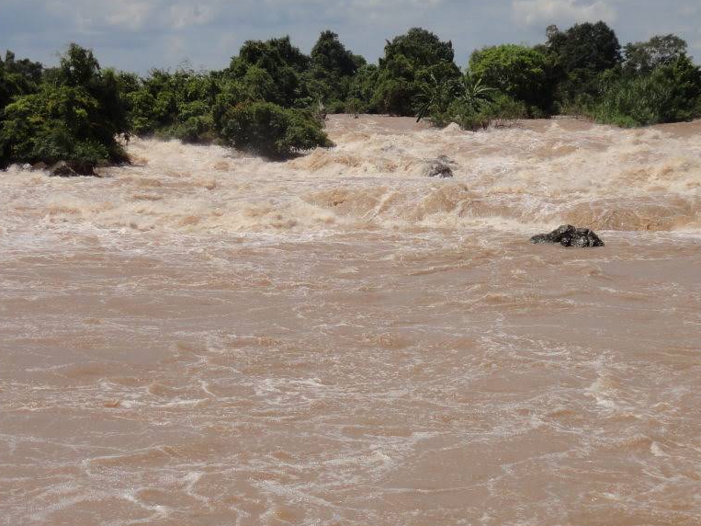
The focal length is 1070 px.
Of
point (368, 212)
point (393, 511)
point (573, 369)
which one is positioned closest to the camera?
point (393, 511)

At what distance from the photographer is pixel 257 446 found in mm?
6520

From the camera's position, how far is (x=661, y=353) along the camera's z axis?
8.67 meters

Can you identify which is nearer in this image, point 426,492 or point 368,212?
point 426,492

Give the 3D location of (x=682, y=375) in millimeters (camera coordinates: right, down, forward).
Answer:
(2522, 857, 8029)

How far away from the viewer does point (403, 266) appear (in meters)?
13.2

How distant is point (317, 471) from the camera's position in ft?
20.1

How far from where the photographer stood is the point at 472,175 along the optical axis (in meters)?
21.3

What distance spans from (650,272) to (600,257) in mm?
1126

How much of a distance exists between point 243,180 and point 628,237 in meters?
9.11

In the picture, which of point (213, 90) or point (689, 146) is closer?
point (689, 146)

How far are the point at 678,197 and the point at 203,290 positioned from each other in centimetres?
885

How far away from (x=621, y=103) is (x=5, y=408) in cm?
2336

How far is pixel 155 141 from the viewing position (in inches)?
1074

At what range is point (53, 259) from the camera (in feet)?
44.4

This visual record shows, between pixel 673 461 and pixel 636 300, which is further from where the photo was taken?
pixel 636 300

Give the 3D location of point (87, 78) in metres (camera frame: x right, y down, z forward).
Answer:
(-5.81, -4.09, 24.05)

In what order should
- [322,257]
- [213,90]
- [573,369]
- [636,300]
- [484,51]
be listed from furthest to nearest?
[484,51]
[213,90]
[322,257]
[636,300]
[573,369]

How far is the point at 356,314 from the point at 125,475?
4600 mm

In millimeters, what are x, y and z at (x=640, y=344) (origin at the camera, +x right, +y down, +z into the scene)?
(2471, 693, 9000)

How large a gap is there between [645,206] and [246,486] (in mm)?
12104

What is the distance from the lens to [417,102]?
32796 millimetres

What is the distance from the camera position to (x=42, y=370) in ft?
27.2
